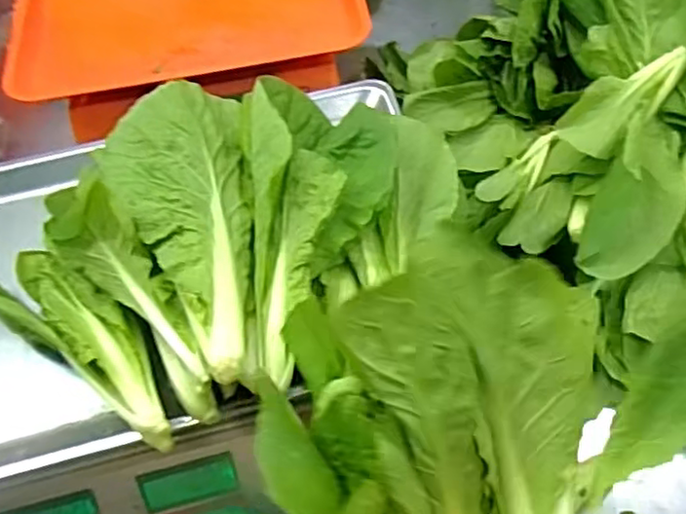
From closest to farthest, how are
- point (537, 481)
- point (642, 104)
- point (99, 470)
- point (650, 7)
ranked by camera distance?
point (537, 481)
point (99, 470)
point (642, 104)
point (650, 7)

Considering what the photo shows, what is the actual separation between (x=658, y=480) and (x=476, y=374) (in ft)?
0.841

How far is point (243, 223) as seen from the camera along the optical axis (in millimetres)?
421

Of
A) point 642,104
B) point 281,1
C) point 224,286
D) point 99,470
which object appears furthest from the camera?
point 281,1

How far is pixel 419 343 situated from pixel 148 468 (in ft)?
0.783

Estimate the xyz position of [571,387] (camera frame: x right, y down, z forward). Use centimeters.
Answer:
(10.3, 5.9, 29.2)

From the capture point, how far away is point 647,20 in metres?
0.532

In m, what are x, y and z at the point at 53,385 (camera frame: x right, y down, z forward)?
(-0.190, 0.085, 0.464)

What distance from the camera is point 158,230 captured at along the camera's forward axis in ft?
1.307

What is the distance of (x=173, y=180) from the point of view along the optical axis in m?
0.420

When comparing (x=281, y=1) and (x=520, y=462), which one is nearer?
(x=520, y=462)

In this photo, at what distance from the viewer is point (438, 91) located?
0.582 m

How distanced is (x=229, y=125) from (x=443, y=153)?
0.478 feet

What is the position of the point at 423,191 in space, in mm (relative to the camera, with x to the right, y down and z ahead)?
(56, -45, 456)

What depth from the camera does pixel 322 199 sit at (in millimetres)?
408

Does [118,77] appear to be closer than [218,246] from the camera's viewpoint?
No

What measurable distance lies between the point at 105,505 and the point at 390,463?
0.245 m

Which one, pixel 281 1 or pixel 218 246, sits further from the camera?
pixel 281 1

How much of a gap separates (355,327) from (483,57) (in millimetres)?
391

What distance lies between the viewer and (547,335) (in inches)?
11.50

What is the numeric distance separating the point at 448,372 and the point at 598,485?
0.095 metres

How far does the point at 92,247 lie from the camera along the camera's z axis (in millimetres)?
404

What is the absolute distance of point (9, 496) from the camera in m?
0.423
